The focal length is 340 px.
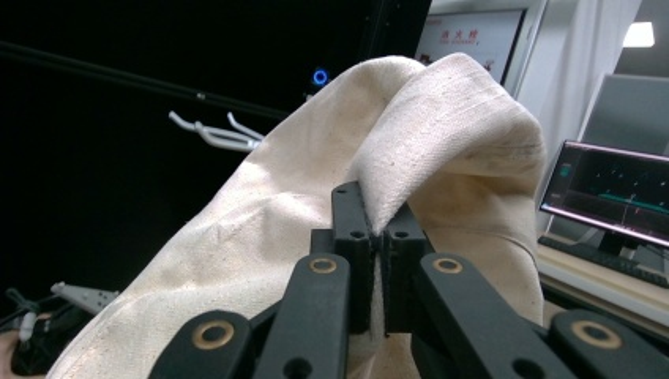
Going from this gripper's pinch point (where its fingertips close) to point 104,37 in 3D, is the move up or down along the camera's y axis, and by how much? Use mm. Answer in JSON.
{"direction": "up", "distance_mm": 462}

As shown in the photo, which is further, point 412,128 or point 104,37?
point 104,37

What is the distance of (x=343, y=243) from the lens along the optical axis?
8.1 cm

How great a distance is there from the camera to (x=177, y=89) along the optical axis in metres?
1.17

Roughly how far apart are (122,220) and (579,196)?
192.8 centimetres

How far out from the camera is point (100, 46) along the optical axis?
102.0cm

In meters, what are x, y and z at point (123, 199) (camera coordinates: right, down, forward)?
(-0.714, 0.036, 1.159)

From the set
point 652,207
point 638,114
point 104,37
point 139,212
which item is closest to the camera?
point 104,37

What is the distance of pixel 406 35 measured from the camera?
1.61 m

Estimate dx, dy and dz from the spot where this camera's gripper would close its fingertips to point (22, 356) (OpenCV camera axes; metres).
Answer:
(-0.314, 0.157, 0.224)

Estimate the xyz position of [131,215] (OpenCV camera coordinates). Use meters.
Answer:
(-0.703, 0.092, 1.187)

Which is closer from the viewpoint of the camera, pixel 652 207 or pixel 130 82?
pixel 130 82

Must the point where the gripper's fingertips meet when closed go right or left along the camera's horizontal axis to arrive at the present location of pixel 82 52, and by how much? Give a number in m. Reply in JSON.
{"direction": "left", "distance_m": 0.747}

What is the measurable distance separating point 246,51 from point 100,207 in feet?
2.46

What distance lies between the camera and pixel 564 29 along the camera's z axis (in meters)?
1.53

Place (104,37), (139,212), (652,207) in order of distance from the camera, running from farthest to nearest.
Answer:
(652,207) > (139,212) > (104,37)

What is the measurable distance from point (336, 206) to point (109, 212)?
4.233ft

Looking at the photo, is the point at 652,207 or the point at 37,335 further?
the point at 652,207

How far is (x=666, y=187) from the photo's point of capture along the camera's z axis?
1.43 meters

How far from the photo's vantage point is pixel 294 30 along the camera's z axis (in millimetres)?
1380

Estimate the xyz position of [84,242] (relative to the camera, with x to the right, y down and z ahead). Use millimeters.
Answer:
(-825, 176, 1125)

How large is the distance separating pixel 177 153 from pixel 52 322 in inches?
37.22

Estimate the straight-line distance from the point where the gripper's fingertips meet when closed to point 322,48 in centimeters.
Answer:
150.2

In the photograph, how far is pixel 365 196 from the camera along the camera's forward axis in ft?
0.34

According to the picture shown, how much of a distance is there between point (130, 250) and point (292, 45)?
996 mm

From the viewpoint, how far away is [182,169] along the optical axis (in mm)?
1248

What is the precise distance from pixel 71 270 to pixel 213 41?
911 mm
